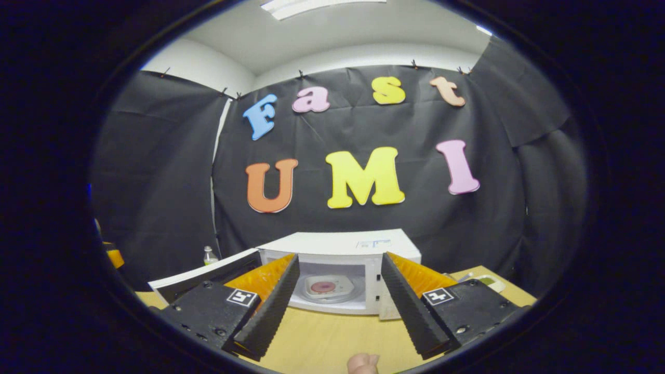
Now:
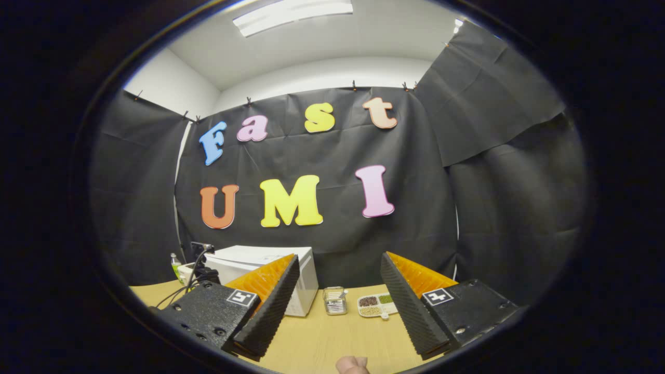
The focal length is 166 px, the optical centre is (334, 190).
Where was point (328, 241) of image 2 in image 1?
[410, 222]
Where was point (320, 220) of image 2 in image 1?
[401, 198]
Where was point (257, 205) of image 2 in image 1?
[322, 182]
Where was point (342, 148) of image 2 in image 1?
[417, 122]
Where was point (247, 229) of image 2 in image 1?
[308, 212]
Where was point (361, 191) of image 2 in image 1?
[444, 166]
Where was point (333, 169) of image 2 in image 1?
[411, 142]
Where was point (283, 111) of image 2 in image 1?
[345, 83]
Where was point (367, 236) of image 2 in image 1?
[453, 215]
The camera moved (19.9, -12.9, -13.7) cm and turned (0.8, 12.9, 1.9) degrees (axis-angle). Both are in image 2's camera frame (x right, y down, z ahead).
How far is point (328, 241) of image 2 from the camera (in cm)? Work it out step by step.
Match in image 1: (410, 222)
Lens distortion: too large to triangulate
Depth ≈ 79.2 cm
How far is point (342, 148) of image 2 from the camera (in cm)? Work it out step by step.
Match in image 1: (417, 122)
Lens distortion: too large to triangulate
Depth ≈ 89.8 cm
